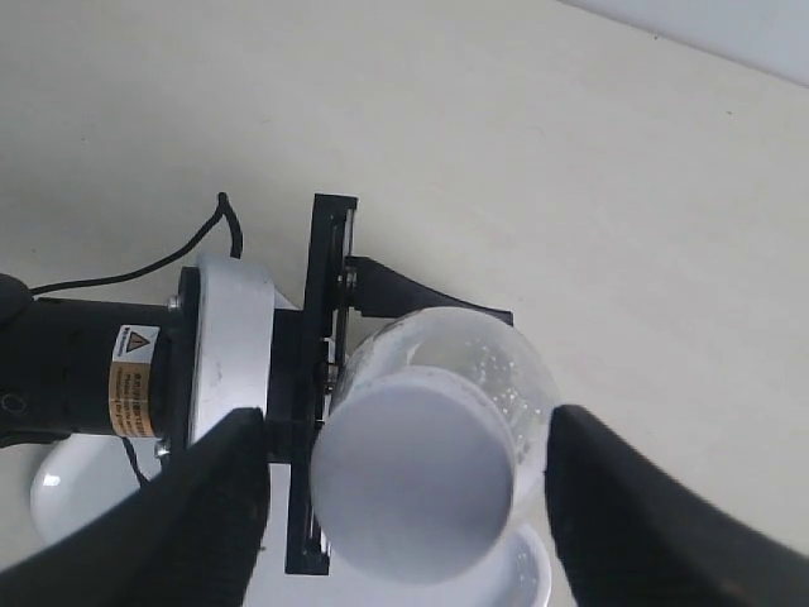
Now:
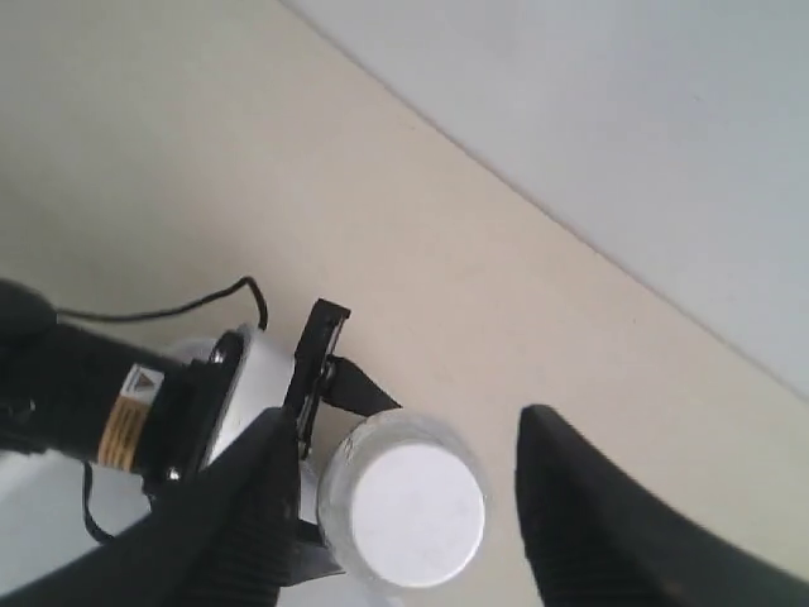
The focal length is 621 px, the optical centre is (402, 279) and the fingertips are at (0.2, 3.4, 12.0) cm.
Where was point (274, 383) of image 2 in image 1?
[252, 316]
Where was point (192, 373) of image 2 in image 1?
[169, 322]
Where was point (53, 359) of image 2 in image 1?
[31, 341]
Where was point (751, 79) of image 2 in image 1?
out of view
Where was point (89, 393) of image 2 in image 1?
[79, 369]
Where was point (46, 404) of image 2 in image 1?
[40, 391]
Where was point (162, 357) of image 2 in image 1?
[157, 308]
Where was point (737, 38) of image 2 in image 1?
out of view
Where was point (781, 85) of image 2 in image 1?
out of view
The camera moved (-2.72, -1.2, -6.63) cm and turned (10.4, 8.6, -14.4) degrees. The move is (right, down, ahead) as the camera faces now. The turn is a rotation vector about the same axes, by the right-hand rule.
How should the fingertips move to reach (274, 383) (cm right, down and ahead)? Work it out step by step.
In image 1: (252, 316)
Lens distortion: small
With the camera's turn undone = (252, 316) rotated by (-10.4, -8.6, 14.4) degrees = (125, 381)
Disparity in x = 125 - 274 = -149 px
Pixels from centre = 125 - 402 = -277 px
Depth = (focal length × move right - pixels from centre × move ahead) / disparity = (621 × (-2.72) - (-277) × (-6.63)) / (-149) = (-1689.12 - 1836.51) / (-149) = -3525.63 / (-149) = 23.7 cm
Right of the camera = (x - centre x) × depth / focal length = (274 - 402) × 23.7 / 621 = -4.9 cm
Down from the camera = (y - centre y) × depth / focal length = (383 - 279) × 23.7 / 621 = 4.0 cm
From the fingertips = (right, down, depth) - fingertips = (-4.9, 4.0, 23.7) - (0.2, 3.4, 12.0) = (-5.1, 0.6, 11.7) cm
Is that point where the fingertips would close? no
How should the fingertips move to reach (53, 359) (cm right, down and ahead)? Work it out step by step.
In image 1: (31, 341)
Lens distortion: small
With the camera's turn undone = (31, 341) rotated by (-10.4, -8.6, 14.4) degrees = (-139, 349)
Disparity in x = -139 - 53 = -192 px
Pixels from centre = -139 - 402 = -541 px
Depth = (focal length × move right - pixels from centre × move ahead) / disparity = (621 × (-2.72) - (-541) × (-6.63)) / (-192) = (-1689.12 - 3586.83) / (-192) = -5275.95 / (-192) = 27.5 cm
Right of the camera ≈ -15.2 cm
Down from the camera ≈ 3.5 cm
From the fingertips = (right, down, depth) - fingertips = (-15.2, 3.5, 27.5) - (0.2, 3.4, 12.0) = (-15.4, 0.1, 15.5) cm
Is that point where the fingertips would close? no
